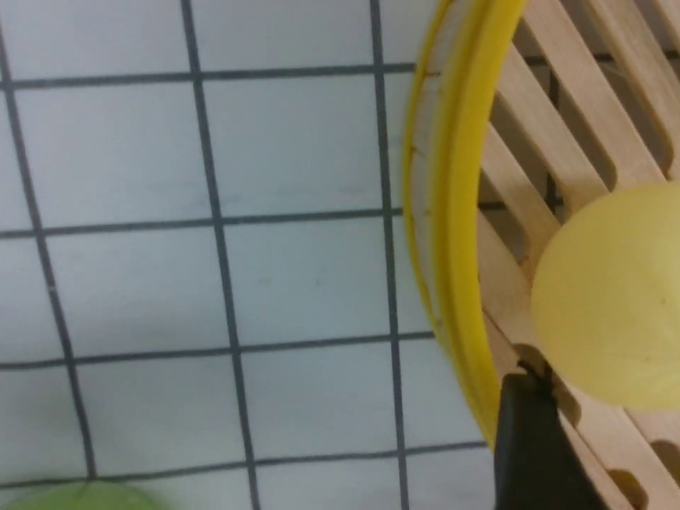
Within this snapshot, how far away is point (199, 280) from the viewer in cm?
19.1

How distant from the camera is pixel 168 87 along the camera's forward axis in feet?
0.576

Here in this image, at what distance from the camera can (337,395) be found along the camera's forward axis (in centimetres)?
20.2

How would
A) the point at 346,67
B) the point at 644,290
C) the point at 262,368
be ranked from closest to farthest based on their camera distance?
the point at 644,290 < the point at 346,67 < the point at 262,368

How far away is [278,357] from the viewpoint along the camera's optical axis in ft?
0.647

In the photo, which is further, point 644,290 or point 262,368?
point 262,368

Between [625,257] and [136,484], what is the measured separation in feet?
0.537

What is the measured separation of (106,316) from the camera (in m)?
0.193

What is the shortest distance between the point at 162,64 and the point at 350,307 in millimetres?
85

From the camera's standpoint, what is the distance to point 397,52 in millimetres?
174

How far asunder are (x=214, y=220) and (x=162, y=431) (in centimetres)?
7.0

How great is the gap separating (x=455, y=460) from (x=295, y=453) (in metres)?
0.053

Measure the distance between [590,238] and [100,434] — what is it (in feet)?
0.515

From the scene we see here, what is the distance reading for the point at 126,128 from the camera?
0.586 feet

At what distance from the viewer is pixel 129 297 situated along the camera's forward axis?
192 millimetres

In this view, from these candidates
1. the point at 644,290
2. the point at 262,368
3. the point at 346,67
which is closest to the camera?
the point at 644,290

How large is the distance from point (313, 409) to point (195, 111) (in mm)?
96

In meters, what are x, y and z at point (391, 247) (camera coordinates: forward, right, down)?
(0.188, 0.015, -0.002)

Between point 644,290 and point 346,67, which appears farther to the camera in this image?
point 346,67

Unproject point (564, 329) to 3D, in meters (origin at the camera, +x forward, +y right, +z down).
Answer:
(0.127, 0.046, 0.015)

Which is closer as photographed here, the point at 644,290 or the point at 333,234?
the point at 644,290

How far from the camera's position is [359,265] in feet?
0.623

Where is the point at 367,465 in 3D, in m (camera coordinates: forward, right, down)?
(0.209, 0.009, 0.069)
